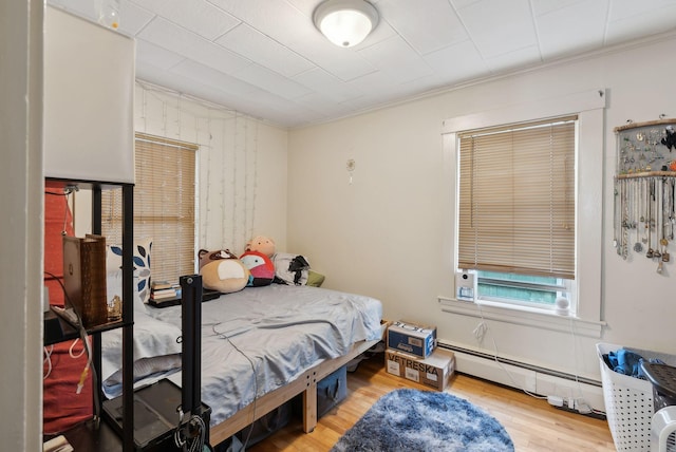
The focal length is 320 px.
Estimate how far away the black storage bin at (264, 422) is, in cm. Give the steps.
Endpoints: (239, 441), (294, 407)
Actual span ≈ 37.4 cm
Span in pixels = √((294 - 239)² + (441 - 407)²) = 65 px
Depth = focal length · actual span / span in pixels = 320 · 37.4 / 65 = 184.1 cm
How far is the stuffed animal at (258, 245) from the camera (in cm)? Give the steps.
Endpoints: (246, 244), (275, 250)
Actual span ≈ 32.2 cm
Span in pixels = √((275 - 246)² + (250 - 244)²) = 30 px
Depth = focal length · actual span / span in pixels = 320 · 32.2 / 30 = 343.5 cm
